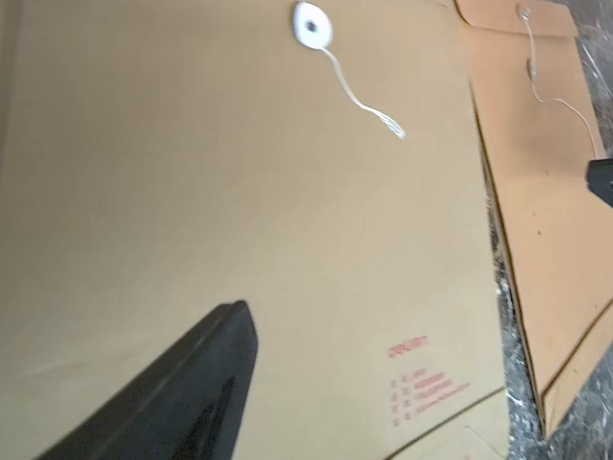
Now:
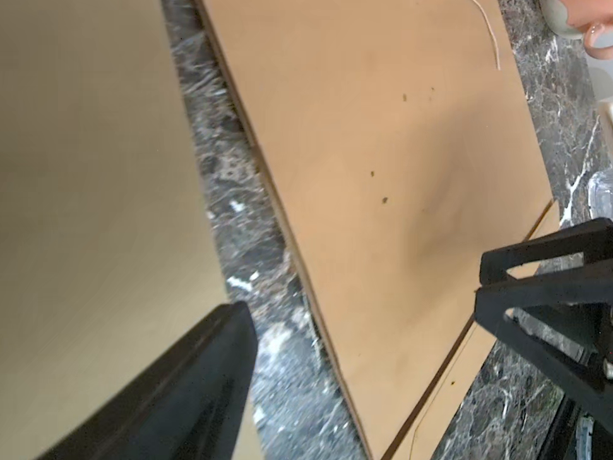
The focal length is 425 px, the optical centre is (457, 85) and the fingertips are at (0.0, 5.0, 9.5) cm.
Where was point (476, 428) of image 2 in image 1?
[587, 419]
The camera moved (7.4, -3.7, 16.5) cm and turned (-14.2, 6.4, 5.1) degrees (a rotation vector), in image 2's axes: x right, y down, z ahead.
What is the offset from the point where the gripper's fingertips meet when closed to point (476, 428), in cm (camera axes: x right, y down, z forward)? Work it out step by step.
In image 1: (587, 419)
Lens distortion: small
Without the rotation = (587, 419) rotated by (14.2, -6.4, -5.1) degrees = (543, 259)
Parallax in y = 259 - 428 = -169 px
Pixels from centre = 259 - 85 = 174 px
Depth = (focal length * move down - pixels from centre * move ahead) / parallax = (425 * (-3.7) - 174 * 16.5) / (-169) = (-1572.5 - 2871) / (-169) = -4443.5 / (-169) = 26.3 cm
Right of the camera ~ 1.2 cm
Down from the camera ~ 19.9 cm
Offset = (right, down, depth) - fingertips = (1.2, 19.9, 26.3) - (0.0, 5.0, 9.5) = (1.2, 14.9, 16.8) cm
Between the fingers? no
